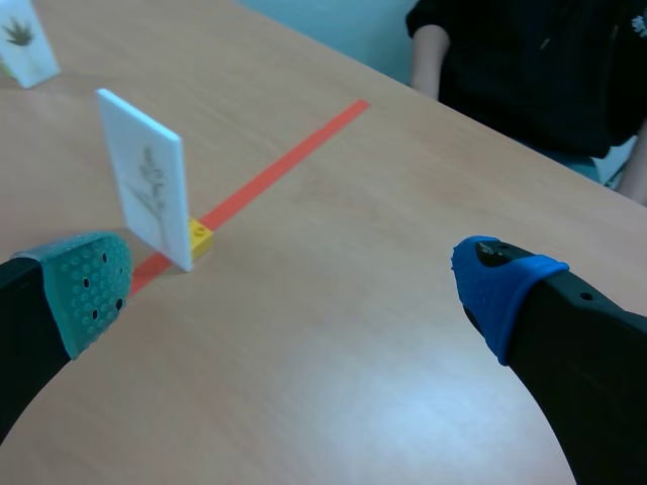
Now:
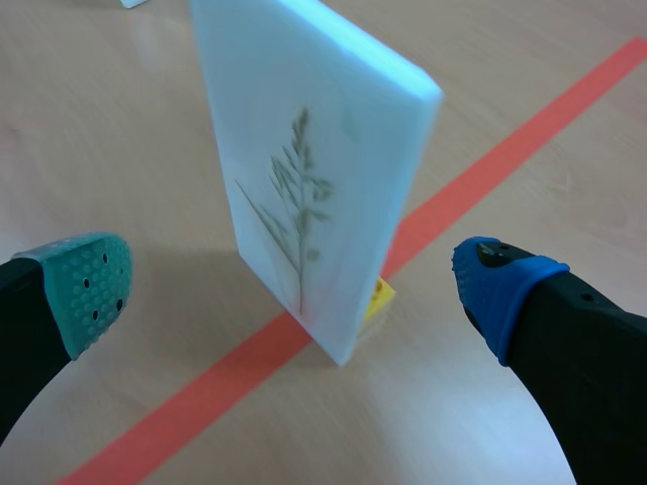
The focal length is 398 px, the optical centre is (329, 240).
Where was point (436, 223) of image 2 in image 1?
[239, 203]
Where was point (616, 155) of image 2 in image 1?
[340, 162]
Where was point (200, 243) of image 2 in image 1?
[103, 225]
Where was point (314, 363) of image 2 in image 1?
[175, 273]
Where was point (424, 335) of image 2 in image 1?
[232, 255]
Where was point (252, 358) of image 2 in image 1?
[140, 275]
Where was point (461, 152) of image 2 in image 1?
[255, 166]
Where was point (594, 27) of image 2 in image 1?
[337, 93]
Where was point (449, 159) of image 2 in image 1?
[248, 171]
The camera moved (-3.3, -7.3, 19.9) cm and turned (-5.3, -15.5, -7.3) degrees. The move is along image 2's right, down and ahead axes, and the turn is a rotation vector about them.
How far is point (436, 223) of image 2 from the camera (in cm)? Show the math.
Same point in image 1: (239, 203)
Lens distortion: small
With the camera's turn undone = (239, 203) rotated by (5.3, 15.5, 7.3) degrees = (355, 162)
Shift in x = 355 - 436 = -81 px
Pixels from centre = 355 - 329 = 26 px
Depth = (focal length · move right - pixels from centre · move ahead) / shift = (398 · (-3.3) - 26 · 19.9) / (-81) = (-1313.4 - 517.4) / (-81) = -1830.8 / (-81) = 22.6 cm
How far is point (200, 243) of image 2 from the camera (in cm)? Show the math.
Same point in image 1: (103, 225)
Lens distortion: small
With the camera's turn undone = (103, 225) rotated by (5.3, 15.5, 7.3) degrees = (233, 172)
Shift in y = 172 - 243 = -71 px
Pixels from centre = 172 - 240 = -68 px
Depth = (focal length · move down - pixels from centre · move ahead) / shift = (398 · (-7.3) - (-68) · 19.9) / (-71) = (-2905.4 - (-1353.2)) / (-71) = -1552.2 / (-71) = 21.9 cm
